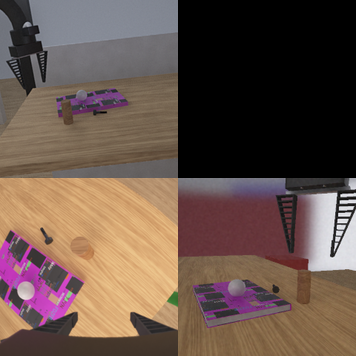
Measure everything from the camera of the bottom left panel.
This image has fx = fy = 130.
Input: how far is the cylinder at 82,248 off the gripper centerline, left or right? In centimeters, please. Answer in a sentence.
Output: Measured left/right from the fingertips, the cylinder at 82,248 sits 3.5 cm to the left.
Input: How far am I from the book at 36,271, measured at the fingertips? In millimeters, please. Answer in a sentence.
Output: The straight-line distance between the gripper tips and the book at 36,271 is 196 mm.
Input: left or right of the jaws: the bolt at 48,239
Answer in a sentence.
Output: For alignment with the bolt at 48,239, the direction of travel is left.
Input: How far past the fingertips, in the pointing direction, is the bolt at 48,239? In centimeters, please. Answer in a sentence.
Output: The forward distance from the fingertips along the approach axis to the bolt at 48,239 is 10.8 cm.
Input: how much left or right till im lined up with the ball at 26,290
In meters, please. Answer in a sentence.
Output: The side offset from the fingertips to the ball at 26,290 works out to 0.157 m to the left.
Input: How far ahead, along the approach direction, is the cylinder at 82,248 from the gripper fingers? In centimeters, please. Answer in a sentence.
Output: Along where the gripper points, the separation between its tips and the cylinder at 82,248 is 4.8 cm.
